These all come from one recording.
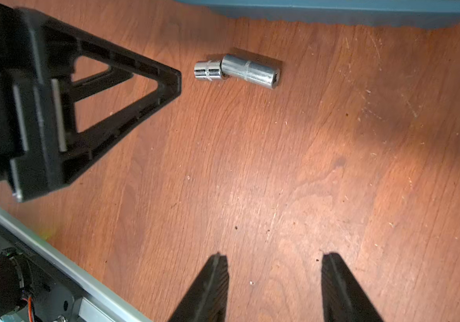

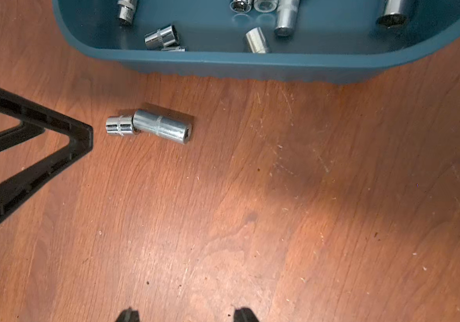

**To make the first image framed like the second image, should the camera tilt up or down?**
up

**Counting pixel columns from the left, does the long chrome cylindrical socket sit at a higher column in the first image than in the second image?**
yes

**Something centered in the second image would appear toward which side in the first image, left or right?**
right

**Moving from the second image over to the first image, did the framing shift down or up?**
down

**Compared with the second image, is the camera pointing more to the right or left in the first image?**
left

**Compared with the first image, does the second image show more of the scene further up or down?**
up

